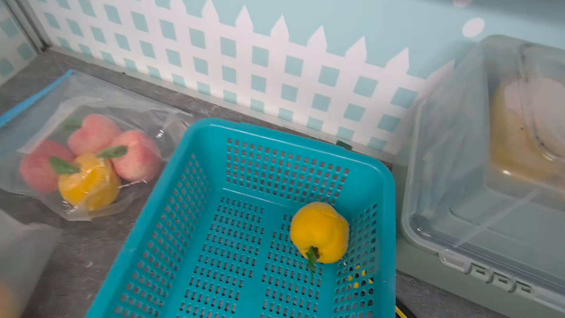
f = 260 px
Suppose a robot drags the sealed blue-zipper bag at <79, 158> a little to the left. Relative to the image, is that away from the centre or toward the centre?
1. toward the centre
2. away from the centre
2. away from the centre
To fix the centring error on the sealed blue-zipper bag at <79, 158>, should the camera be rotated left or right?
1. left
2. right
1. left
